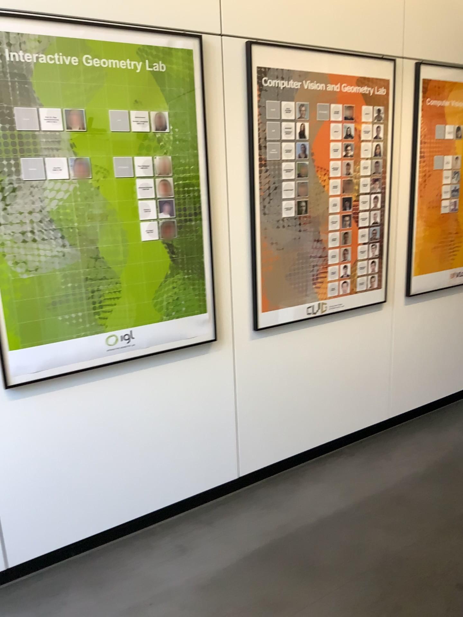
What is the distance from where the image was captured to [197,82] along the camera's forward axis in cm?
213

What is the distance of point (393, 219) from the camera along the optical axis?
294cm

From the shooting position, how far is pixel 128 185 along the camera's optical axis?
2.03m

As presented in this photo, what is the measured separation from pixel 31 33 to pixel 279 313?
5.21 feet

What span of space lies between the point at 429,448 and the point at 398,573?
107 cm

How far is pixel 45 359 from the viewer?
1984 millimetres

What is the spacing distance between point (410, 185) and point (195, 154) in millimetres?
1406

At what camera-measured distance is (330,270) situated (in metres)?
2.72

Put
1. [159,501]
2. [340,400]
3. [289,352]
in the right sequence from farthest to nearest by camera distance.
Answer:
1. [340,400]
2. [289,352]
3. [159,501]

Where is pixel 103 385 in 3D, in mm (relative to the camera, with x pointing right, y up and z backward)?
(-534, -354, -2164)

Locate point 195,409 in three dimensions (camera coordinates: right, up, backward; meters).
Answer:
(-0.17, -0.51, -2.44)

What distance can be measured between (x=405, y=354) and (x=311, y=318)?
87cm

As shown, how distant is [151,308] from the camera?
2189 millimetres

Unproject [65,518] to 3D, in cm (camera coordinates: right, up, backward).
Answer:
(-70, -92, -218)

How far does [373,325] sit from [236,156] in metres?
1.35

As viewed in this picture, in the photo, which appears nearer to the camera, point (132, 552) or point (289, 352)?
point (132, 552)

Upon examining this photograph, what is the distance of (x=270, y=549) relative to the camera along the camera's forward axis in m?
2.23

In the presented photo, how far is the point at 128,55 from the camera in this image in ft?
6.37

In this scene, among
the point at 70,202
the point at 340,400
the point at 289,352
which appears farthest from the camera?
the point at 340,400

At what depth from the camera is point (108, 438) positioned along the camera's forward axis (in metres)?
2.22

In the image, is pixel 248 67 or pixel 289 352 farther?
pixel 289 352

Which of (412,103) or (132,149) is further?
(412,103)

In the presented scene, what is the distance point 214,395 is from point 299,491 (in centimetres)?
68
